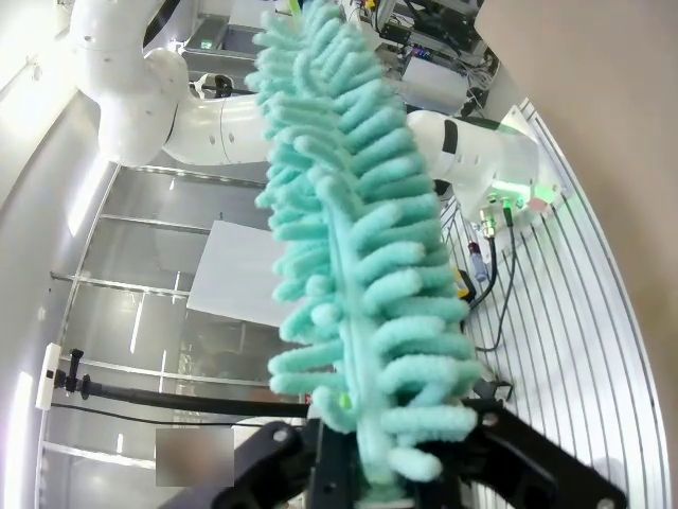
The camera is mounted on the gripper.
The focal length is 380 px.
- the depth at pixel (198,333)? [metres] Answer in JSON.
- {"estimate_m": 2.559}
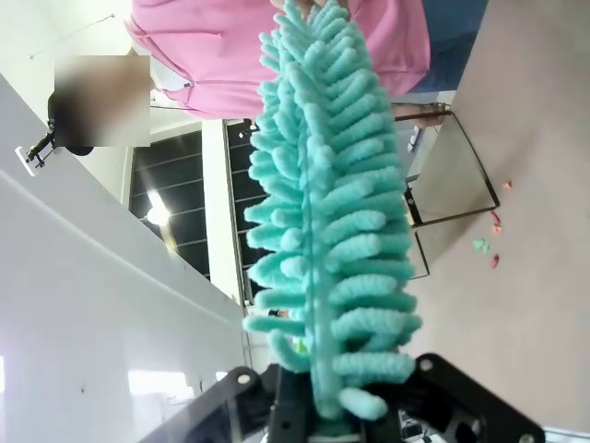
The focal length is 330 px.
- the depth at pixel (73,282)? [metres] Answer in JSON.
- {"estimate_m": 1.787}
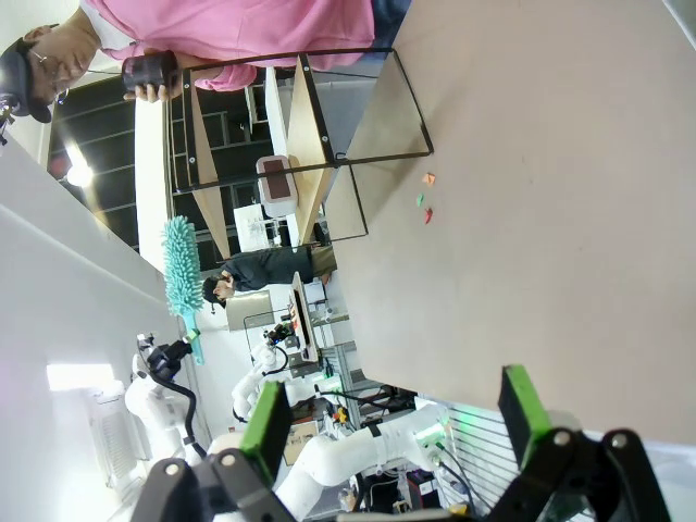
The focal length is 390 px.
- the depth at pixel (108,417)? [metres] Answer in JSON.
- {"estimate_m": 2.519}
